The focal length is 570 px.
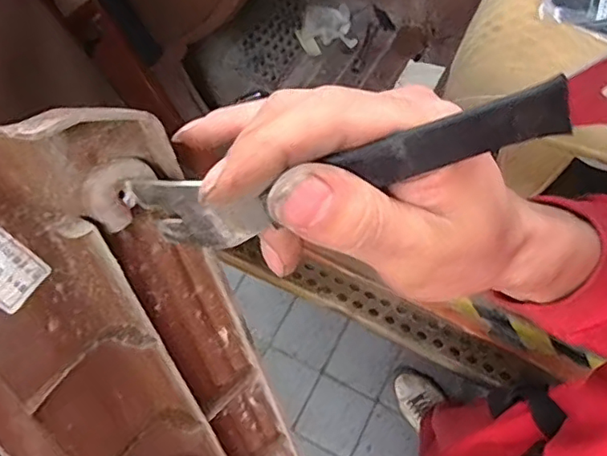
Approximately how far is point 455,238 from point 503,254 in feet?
0.12

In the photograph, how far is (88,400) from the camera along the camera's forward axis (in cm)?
24.9

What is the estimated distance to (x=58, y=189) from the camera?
0.20m

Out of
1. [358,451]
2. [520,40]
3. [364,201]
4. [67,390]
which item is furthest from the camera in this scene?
[358,451]

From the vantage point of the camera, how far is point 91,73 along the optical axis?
0.69 metres

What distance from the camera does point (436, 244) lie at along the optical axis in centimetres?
19.8

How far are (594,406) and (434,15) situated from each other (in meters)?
0.98

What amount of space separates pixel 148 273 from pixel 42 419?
63 mm

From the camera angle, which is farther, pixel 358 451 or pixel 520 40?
pixel 358 451

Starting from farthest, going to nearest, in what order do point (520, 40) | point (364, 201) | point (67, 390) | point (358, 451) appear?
point (358, 451), point (520, 40), point (67, 390), point (364, 201)

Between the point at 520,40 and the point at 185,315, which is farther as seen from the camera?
the point at 520,40

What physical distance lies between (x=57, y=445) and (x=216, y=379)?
0.07m

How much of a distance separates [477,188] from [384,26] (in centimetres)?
110.4

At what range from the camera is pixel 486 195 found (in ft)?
0.65

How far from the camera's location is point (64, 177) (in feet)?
0.65

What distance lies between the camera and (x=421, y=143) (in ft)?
0.58

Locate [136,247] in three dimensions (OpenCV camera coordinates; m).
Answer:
(-0.062, 0.007, 0.226)

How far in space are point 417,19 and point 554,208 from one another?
1.01m

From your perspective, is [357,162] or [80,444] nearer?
[357,162]

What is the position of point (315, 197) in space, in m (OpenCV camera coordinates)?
(0.005, -0.010, 0.169)

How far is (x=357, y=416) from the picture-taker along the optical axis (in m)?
1.44

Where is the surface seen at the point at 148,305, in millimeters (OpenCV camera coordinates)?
(-60, 30, 239)

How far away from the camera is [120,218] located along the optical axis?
0.21 meters
